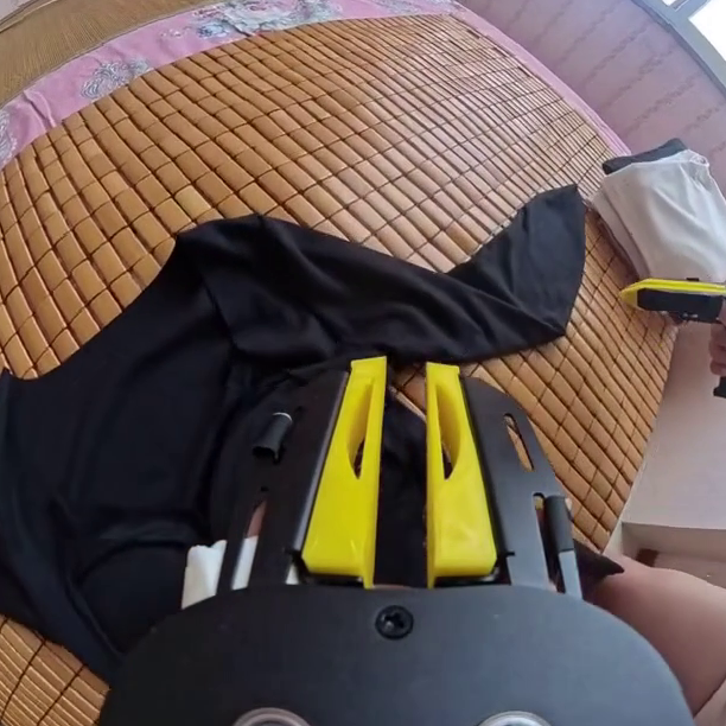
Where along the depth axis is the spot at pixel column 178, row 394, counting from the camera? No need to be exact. 27 centimeters.
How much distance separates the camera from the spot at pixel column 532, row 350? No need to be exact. 37 centimeters.
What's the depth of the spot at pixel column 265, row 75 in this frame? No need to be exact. 38 centimeters.
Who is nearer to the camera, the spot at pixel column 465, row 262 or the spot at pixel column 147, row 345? The spot at pixel column 147, row 345.
